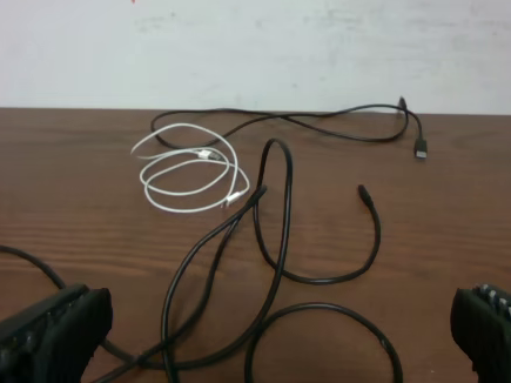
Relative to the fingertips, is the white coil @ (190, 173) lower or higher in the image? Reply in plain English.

In the image, the white coil @ (190, 173) appears higher than the fingertips.

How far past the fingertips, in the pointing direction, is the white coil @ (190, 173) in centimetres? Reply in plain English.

Depth-wise, along the approach, the white coil @ (190, 173) lies in front of the fingers by 33.8 cm.

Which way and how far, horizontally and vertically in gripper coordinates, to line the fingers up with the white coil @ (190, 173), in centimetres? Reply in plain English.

The in-plane displacement from the gripper axis to the white coil @ (190, 173) amounts to 11.1 cm left and 13.0 cm down.

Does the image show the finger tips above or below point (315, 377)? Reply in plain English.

In the image, the finger tips are above point (315, 377).

